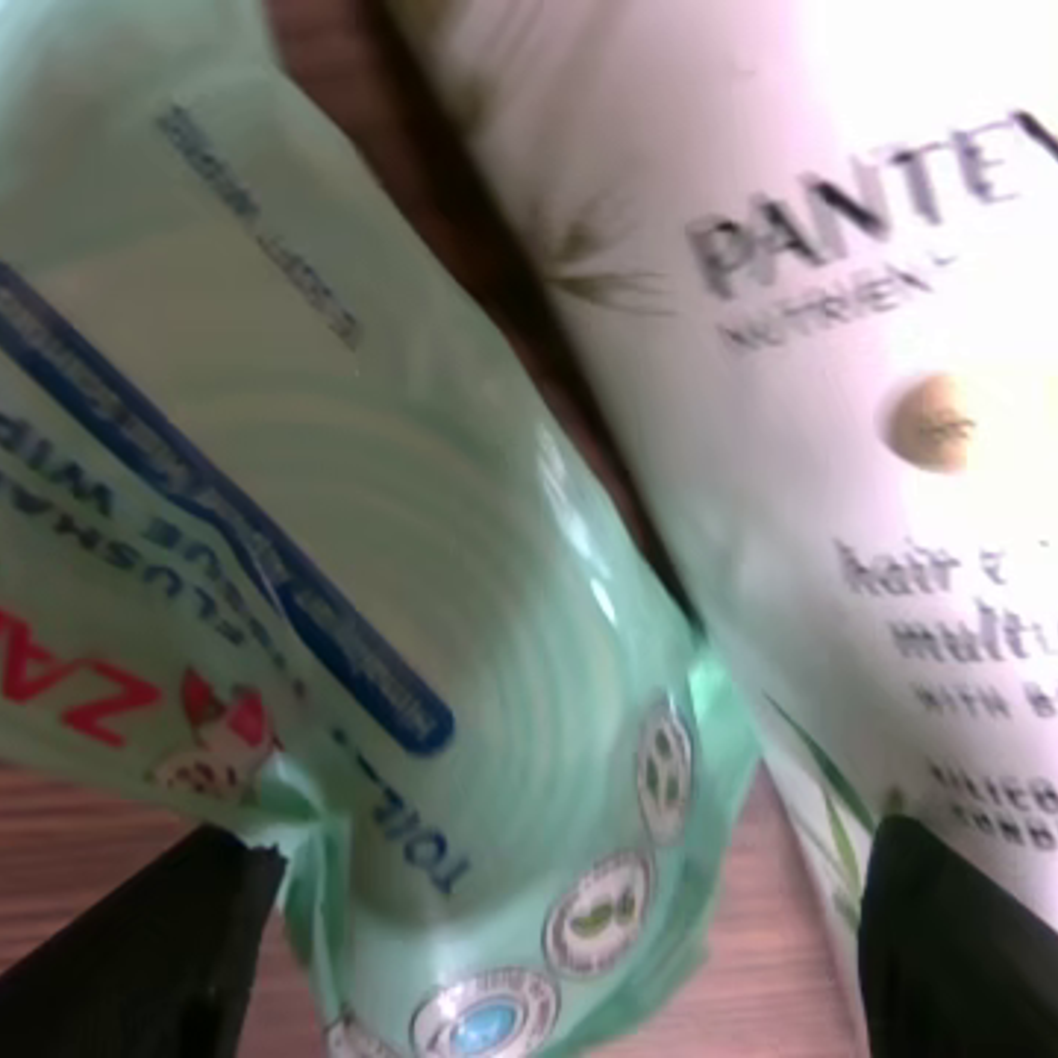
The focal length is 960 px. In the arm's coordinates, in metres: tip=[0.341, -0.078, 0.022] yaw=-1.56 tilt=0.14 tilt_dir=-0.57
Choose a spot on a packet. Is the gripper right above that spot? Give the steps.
Packet: pixel (104, 495)
Spot straight below the gripper: (537, 869)
Gap right in the image: about -0.036 m
Gap up in the image: about 0.040 m
Image right, in the arm's axes = (cos(yaw), sin(yaw)) = (cos(-1.56), sin(-1.56)) = (0.011, -1.000)
Image up, in the arm's axes = (-sin(yaw), cos(yaw)) = (1.000, 0.011)
Move = gap right * image right + gap up * image up = -0.036 * (0.011, -1.000) + 0.040 * (1.000, 0.011) = (0.040, 0.036) m
Target = tip + move = (0.341, -0.078) + (0.040, 0.036) = (0.381, -0.042) m
Distance to move = sqrt(0.040^2 + 0.036^2) = 0.054 m
Lined up (within 0.02 m)? 0.054 >= 0.02, so no
